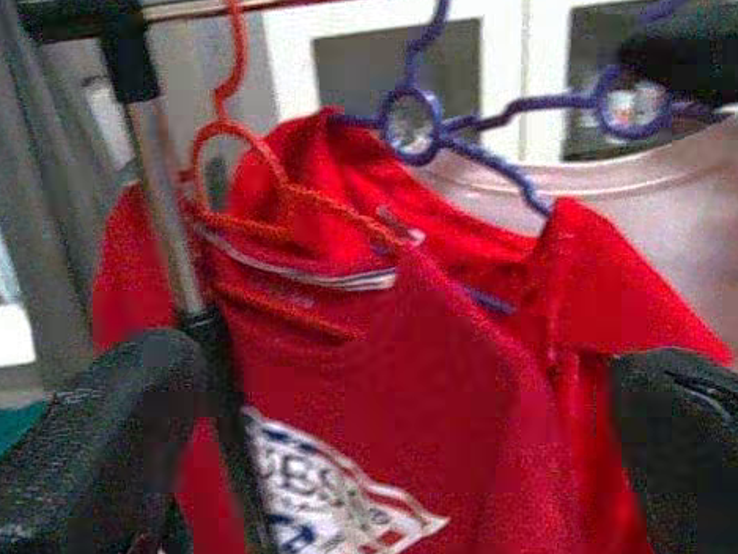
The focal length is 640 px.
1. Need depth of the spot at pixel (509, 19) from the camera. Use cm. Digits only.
87
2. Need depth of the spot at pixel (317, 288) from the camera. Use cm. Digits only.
32
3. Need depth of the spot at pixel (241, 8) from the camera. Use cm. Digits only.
29
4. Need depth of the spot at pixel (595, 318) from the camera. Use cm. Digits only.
27
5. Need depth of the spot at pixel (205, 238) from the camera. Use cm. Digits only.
35
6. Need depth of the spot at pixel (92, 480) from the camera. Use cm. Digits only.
6
